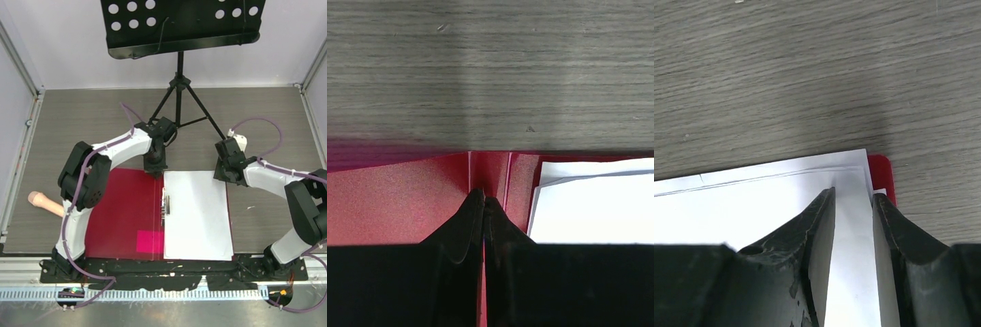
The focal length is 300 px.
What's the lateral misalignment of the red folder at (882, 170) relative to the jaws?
1.6 cm right.
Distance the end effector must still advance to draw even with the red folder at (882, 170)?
Around 1.1 cm.
